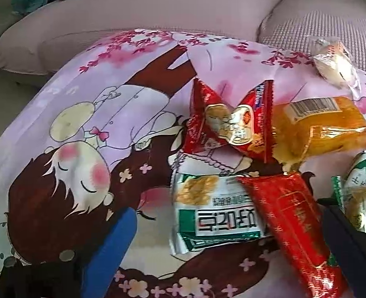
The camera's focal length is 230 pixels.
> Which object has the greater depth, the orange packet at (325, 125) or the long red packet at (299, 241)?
the orange packet
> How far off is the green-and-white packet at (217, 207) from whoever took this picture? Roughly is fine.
0.16 metres
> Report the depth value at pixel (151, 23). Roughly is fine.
0.46 metres
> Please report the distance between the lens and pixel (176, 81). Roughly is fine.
0.27 metres
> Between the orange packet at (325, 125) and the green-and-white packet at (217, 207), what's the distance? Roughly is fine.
0.11 metres
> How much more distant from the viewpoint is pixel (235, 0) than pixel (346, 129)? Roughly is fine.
0.33 metres
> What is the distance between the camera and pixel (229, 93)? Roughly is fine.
0.25 metres
